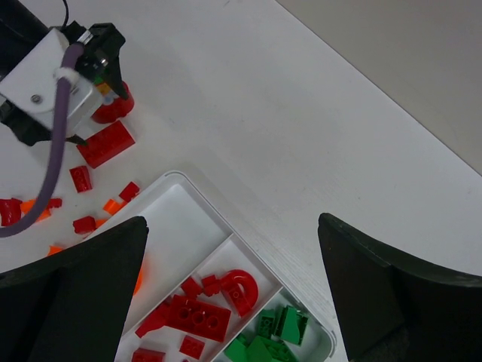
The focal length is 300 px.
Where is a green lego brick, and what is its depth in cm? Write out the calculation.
Location: (235, 352)
Edges: (225, 349), (246, 347)
Size in the image = √((246 − 225)² + (349 − 347)²) = 21 px
Physical size ≈ 2.2 cm
Depth = focal length × physical size / size in the image = 300 × 2.2 / 21 = 31.4 cm
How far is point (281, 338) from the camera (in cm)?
31.6
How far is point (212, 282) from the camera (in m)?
0.344
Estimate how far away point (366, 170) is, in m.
0.417
